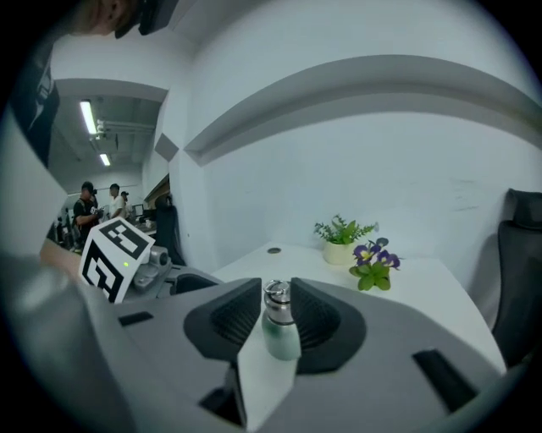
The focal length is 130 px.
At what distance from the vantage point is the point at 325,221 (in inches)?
21.02

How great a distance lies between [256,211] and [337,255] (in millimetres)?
483

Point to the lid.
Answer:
(277,298)

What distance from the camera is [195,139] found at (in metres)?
0.711

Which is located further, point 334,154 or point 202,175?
point 202,175

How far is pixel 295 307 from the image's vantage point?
9.4 cm

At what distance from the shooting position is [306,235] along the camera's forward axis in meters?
0.591

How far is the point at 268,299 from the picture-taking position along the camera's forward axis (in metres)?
0.142

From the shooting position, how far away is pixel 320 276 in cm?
37.4

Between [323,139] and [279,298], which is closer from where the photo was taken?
[279,298]

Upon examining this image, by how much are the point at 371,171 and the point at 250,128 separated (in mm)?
659

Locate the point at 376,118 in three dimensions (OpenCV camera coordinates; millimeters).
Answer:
(387, -372, 341)

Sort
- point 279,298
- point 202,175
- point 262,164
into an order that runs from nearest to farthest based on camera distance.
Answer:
point 279,298 → point 262,164 → point 202,175

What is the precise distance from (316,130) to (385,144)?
0.288m

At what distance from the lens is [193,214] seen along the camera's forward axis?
93.4 cm

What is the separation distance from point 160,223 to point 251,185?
111.5 centimetres

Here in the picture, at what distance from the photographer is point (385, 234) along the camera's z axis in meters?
0.407

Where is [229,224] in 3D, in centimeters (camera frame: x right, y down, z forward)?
(-33.5, 6.8, 87.3)
